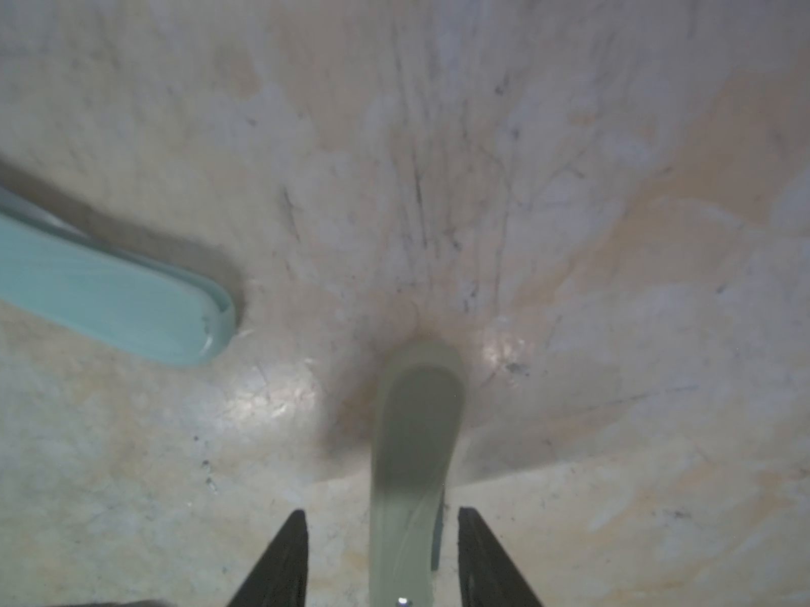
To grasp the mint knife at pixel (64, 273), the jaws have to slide left.
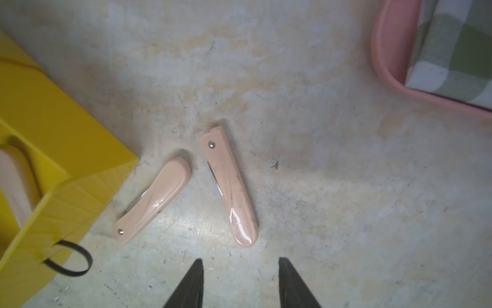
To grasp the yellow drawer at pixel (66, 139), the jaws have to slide left.
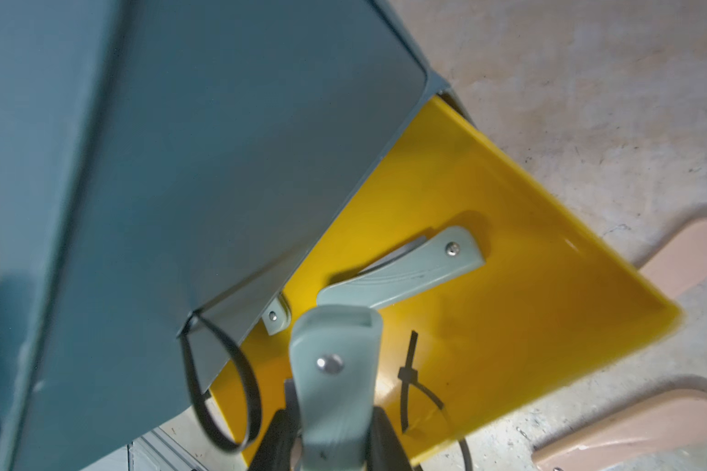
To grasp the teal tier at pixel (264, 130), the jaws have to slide left.
